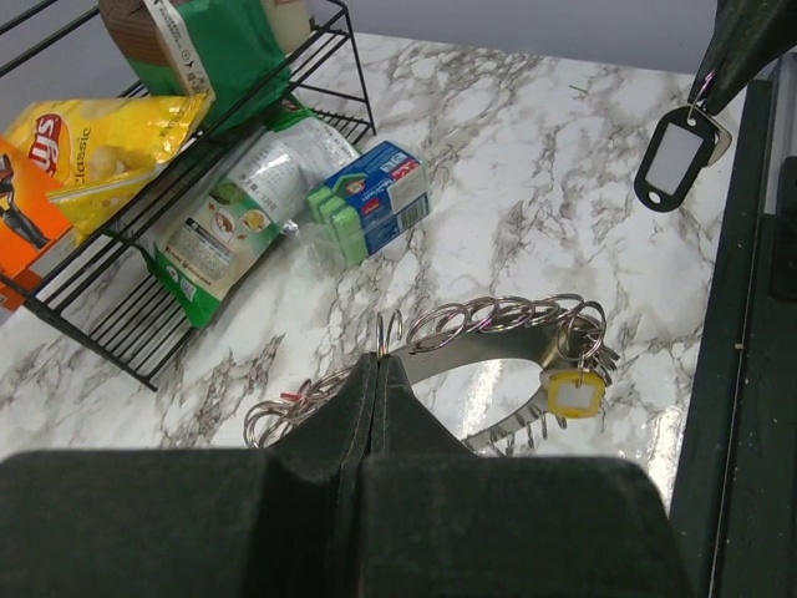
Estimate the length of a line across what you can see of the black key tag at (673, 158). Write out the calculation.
True size: about 2.1 cm
Endpoints: (649, 146), (699, 171)
Size in the image = sqrt((699 - 649)^2 + (171 - 146)^2) = 56 px
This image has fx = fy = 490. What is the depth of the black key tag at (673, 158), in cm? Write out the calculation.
Depth = focal length * true size / size in the image = 490 * 2.1 / 56 = 18.4 cm
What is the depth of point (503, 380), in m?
0.45
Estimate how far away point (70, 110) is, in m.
0.44
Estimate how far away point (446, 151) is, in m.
0.63
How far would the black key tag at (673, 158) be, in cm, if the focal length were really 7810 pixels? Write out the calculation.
Depth = focal length * true size / size in the image = 7810 * 2.1 / 56 = 292.9 cm
